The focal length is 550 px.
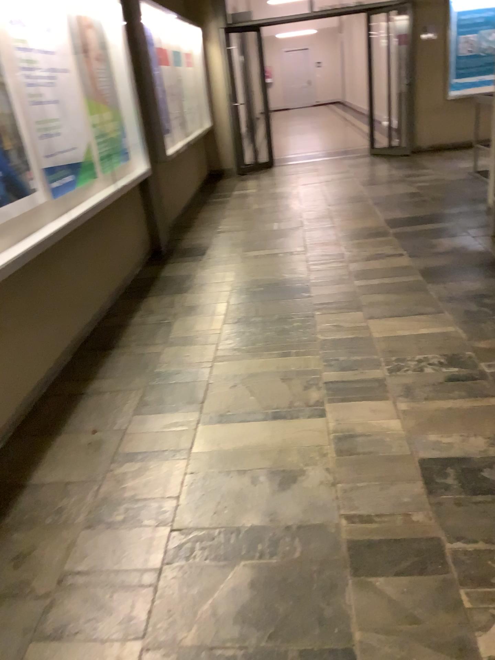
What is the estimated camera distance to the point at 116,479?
7.15ft

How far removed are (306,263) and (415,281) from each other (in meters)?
0.93

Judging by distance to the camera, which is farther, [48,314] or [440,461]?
[48,314]

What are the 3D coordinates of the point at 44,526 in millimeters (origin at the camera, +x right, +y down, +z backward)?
(-734, 736, -1979)

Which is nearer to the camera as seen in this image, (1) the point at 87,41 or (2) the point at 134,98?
(1) the point at 87,41

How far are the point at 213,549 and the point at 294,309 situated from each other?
201 centimetres

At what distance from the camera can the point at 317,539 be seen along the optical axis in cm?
178

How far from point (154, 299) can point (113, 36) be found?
211cm

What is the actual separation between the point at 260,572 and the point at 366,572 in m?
0.32

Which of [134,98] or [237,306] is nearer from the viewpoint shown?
[237,306]

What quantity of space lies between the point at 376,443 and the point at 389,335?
1.00 metres

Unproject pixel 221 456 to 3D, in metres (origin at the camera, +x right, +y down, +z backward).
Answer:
(-0.10, 0.55, -2.24)

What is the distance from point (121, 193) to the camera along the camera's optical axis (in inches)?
160

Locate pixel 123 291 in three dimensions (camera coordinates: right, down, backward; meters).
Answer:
(-0.95, -0.24, -4.22)

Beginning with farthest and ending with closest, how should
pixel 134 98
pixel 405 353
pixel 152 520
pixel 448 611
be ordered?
pixel 134 98
pixel 405 353
pixel 152 520
pixel 448 611

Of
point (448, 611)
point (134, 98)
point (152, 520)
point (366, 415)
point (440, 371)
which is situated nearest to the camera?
point (448, 611)

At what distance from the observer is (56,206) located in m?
3.07

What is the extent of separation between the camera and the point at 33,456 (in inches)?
93.9

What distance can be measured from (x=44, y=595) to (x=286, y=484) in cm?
88

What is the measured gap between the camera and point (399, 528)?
69.9 inches

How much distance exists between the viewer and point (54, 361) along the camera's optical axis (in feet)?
9.71

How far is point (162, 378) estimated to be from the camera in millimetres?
2908

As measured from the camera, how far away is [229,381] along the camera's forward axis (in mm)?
2799
